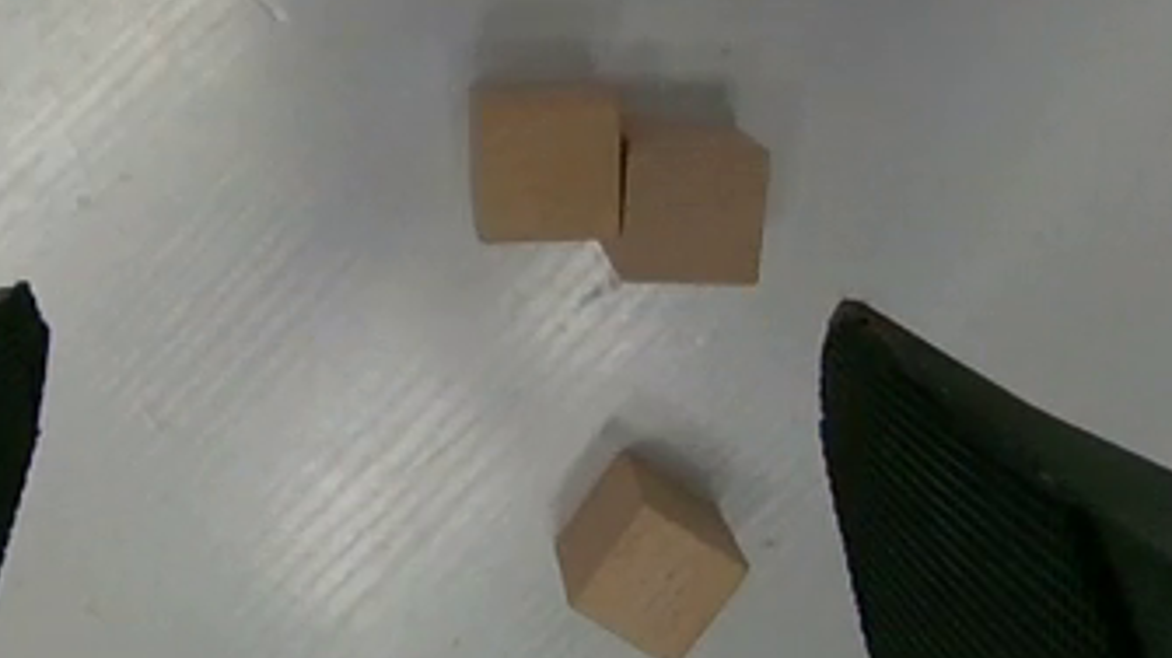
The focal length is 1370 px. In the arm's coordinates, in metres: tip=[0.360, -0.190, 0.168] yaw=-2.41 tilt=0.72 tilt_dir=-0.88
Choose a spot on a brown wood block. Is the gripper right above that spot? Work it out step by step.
Brown wood block: at (648, 551)
Going straight down, the gripper lands at: (428, 119)
Offset right in the image: about 0.049 m
Offset up in the image: about -0.091 m
Image right, in the arm's axes = (cos(yaw), sin(yaw)) = (cos(-2.41), sin(-2.41)) = (-0.744, -0.668)
Image up, in the arm's axes = (-sin(yaw), cos(yaw)) = (0.668, -0.744)
Move = offset right * image right + offset up * image up = 0.049 * (-0.744, -0.668) + (-0.091) * (0.668, -0.744) = (-0.097, 0.035) m
New position = tip + move = (0.360, -0.190) + (-0.097, 0.035) = (0.263, -0.155) m
Distance to move = sqrt((-0.097)^2 + 0.035^2) = 0.103 m
Lined up (within 0.02 m)? 0.103 >= 0.02, so no
